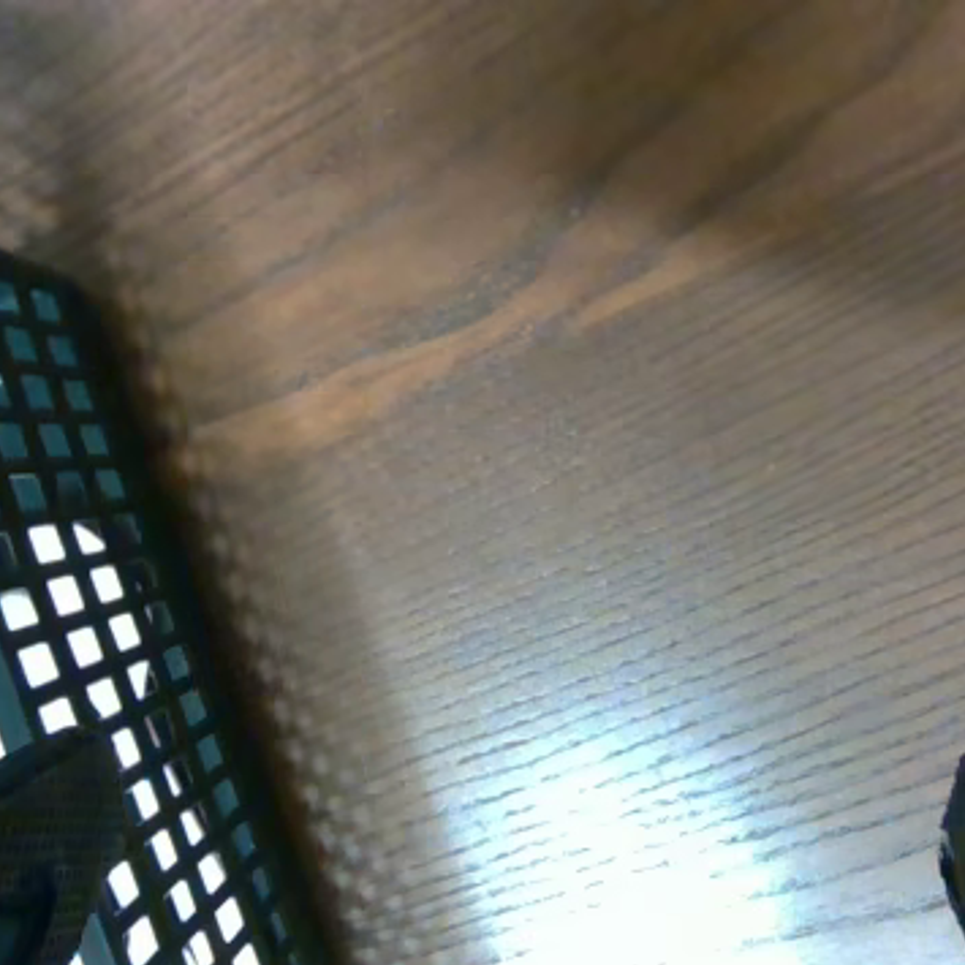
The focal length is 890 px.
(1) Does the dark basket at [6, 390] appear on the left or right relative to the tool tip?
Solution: left
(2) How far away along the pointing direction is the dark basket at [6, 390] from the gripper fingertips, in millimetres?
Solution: 116
